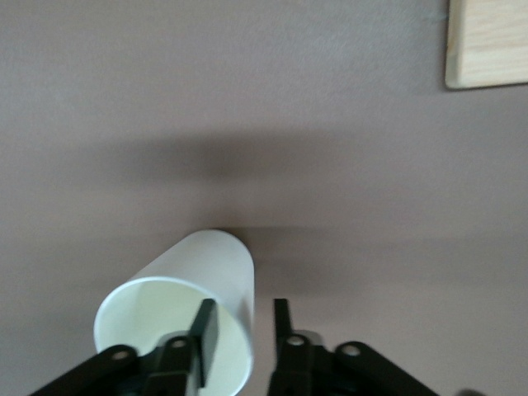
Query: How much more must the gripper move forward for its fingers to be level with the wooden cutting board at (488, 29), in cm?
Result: 1.1 cm
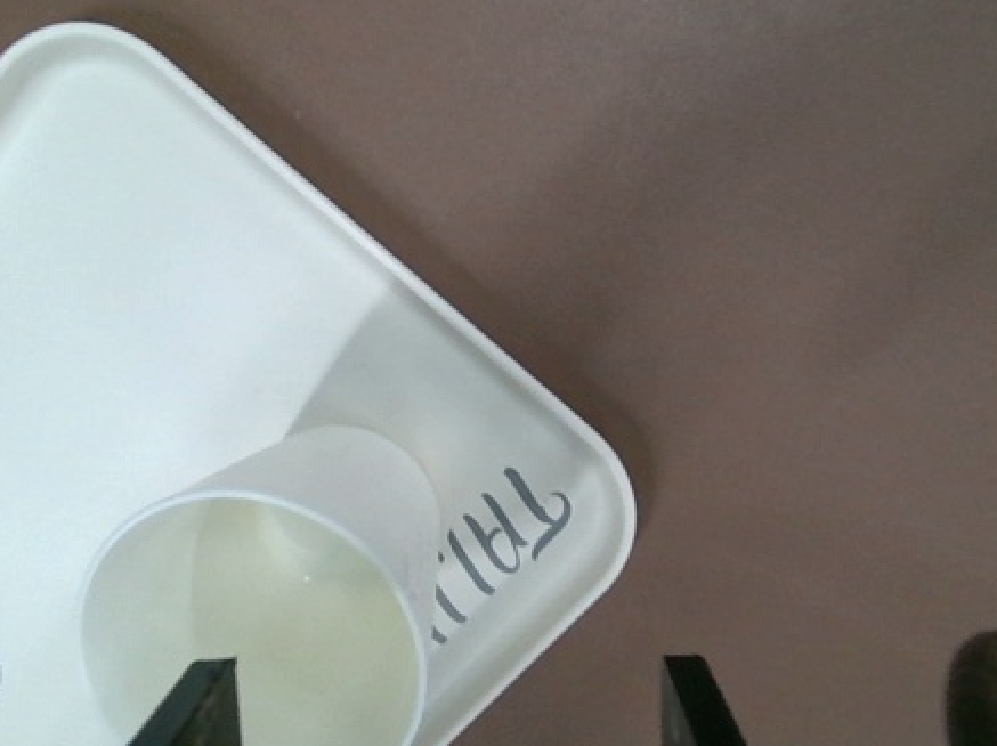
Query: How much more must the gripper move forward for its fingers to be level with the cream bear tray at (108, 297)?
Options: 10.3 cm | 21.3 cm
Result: 10.3 cm
